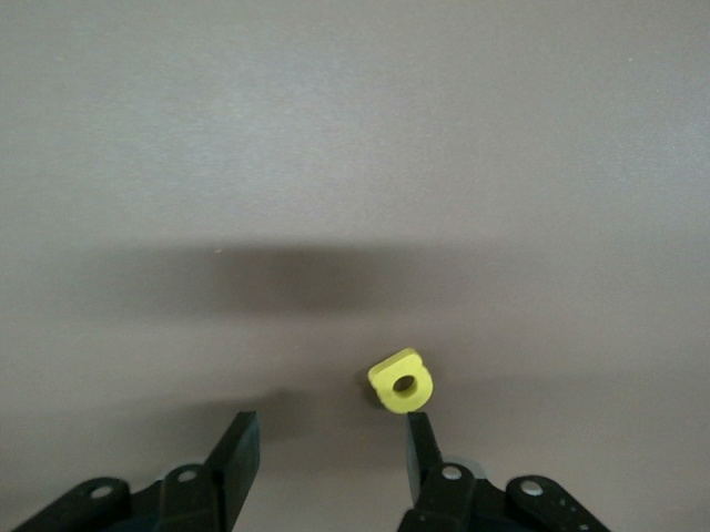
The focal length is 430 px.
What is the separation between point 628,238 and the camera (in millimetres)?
205

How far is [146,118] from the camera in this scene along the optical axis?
0.165m

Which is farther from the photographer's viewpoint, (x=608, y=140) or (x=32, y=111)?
(x=608, y=140)

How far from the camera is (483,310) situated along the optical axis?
7.83 inches

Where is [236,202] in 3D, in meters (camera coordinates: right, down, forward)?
(-0.050, -0.028, 0.175)

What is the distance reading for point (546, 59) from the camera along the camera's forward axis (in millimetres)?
186

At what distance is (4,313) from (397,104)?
0.178 m

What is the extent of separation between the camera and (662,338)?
0.711 feet

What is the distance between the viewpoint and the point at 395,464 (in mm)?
203

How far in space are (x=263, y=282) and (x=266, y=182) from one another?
0.041 meters

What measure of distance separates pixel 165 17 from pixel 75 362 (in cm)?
14.1

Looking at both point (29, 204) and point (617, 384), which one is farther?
point (617, 384)

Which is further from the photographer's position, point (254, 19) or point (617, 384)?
point (617, 384)

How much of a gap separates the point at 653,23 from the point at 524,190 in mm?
94

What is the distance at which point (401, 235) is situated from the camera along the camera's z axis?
0.615 feet

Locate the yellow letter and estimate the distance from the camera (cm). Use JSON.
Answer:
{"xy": [401, 379], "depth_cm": 19.6}

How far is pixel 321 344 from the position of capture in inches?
7.44

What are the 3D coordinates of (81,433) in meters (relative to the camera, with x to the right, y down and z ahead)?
(-0.116, 0.069, 0.179)
